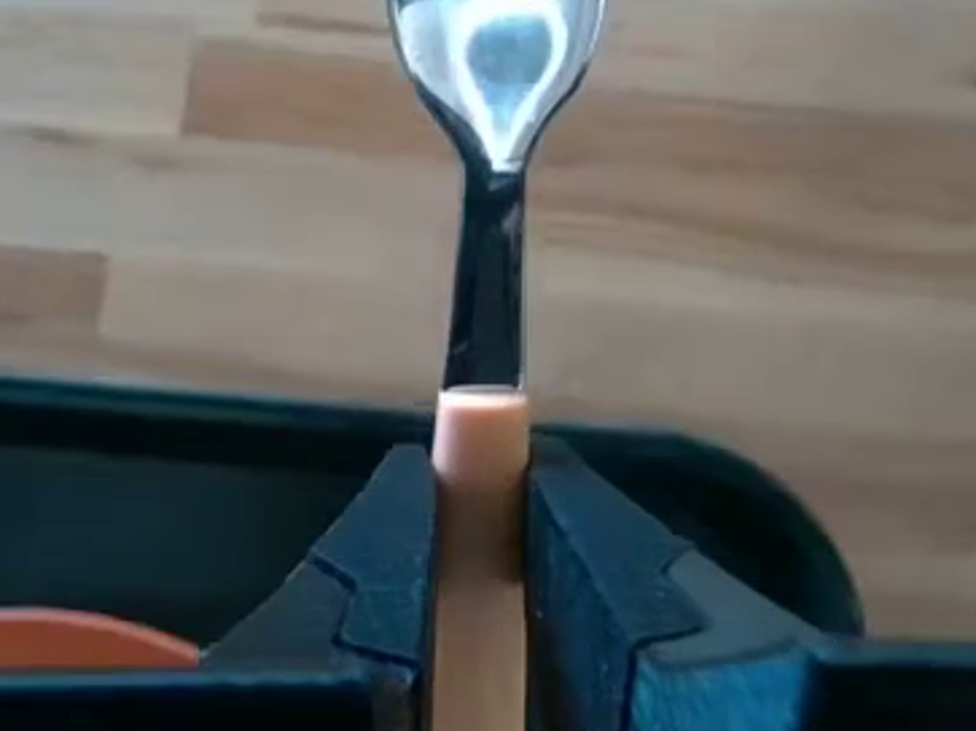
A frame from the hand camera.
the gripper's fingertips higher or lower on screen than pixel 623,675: higher
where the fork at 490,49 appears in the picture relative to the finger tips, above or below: above
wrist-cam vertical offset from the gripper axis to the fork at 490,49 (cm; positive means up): +5
